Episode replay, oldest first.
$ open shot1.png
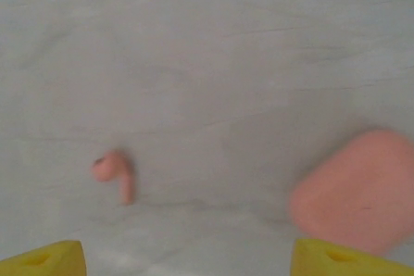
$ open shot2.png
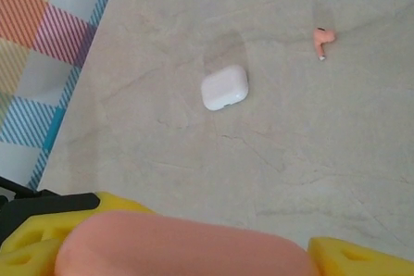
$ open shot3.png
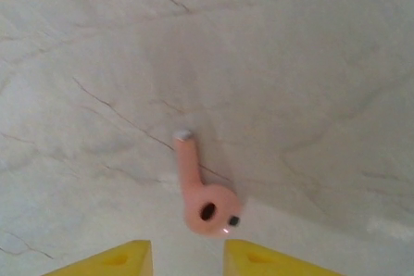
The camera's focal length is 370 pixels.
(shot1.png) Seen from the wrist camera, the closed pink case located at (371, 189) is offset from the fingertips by 0.076 metres to the right.
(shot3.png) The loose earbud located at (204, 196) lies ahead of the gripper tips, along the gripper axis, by 0.020 metres.
